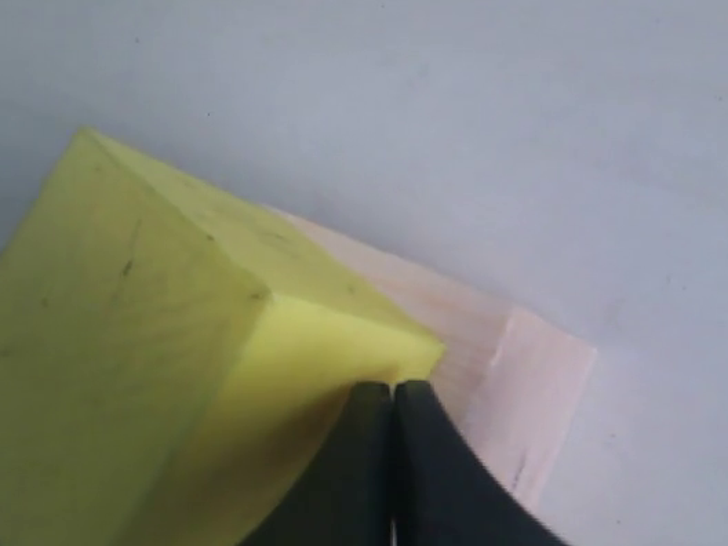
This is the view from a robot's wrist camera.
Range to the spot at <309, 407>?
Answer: around 11.3 cm
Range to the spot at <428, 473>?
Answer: around 8.7 cm
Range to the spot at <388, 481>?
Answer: around 9.8 cm
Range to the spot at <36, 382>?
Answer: around 11.7 cm
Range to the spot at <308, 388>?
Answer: around 11.0 cm
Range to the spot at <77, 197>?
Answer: around 12.5 cm
